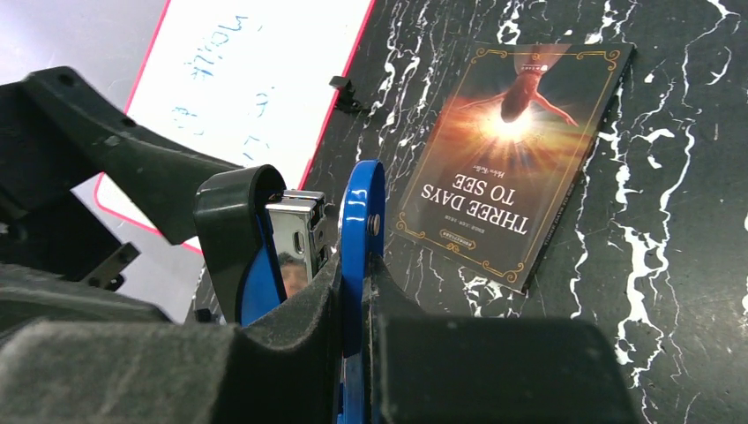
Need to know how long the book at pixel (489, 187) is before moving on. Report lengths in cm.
Approximately 20.7 cm
